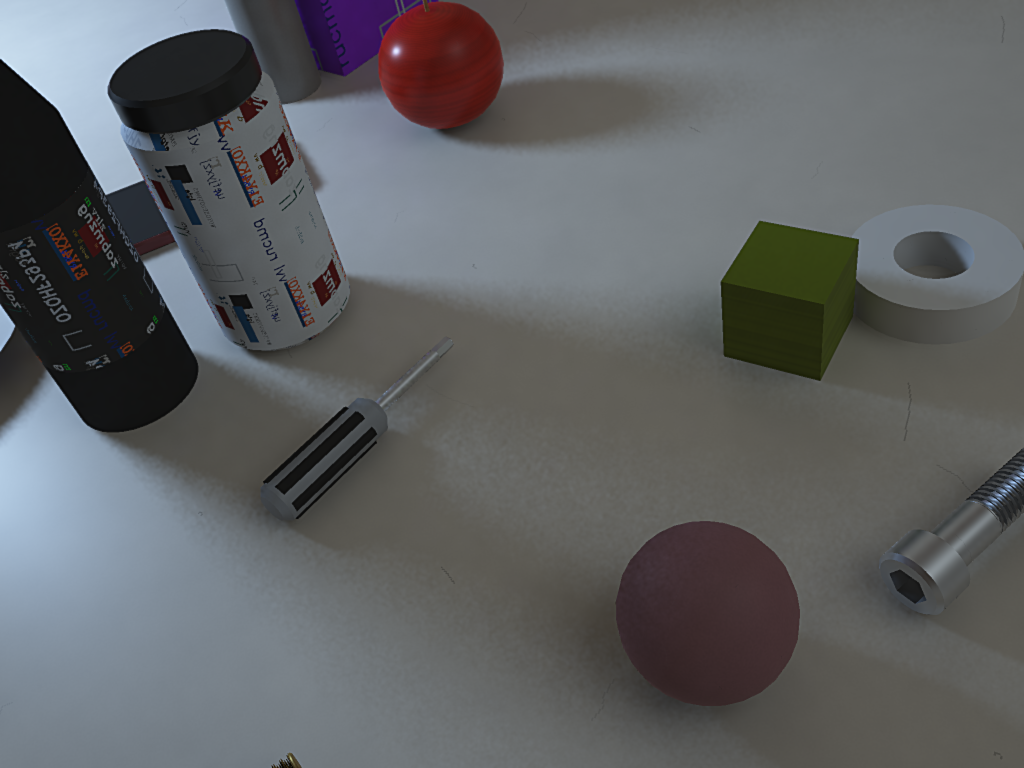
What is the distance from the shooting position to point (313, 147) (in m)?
0.622

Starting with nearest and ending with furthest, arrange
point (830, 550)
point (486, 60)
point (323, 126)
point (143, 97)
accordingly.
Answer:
point (830, 550)
point (143, 97)
point (486, 60)
point (323, 126)

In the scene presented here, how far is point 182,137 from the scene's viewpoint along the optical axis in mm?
404

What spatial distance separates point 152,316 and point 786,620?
0.303 meters

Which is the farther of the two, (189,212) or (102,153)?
(102,153)

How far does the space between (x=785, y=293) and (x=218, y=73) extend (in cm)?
24.0

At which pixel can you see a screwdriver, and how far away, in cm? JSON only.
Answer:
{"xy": [337, 446], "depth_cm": 41.3}

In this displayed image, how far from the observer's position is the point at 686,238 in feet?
1.622

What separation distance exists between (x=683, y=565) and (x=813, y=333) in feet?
0.465

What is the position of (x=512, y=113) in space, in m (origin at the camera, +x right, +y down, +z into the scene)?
(0.000, -0.164, 0.608)

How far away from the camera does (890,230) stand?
442mm

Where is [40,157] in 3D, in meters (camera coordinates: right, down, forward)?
(-0.179, -0.086, 0.383)

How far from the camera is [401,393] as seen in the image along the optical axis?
0.438 meters

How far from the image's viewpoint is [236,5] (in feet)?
2.043

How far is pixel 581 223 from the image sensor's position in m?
0.518

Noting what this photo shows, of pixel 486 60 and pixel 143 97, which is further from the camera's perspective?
pixel 486 60

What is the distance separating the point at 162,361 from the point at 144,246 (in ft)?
0.444

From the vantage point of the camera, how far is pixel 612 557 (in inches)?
14.62
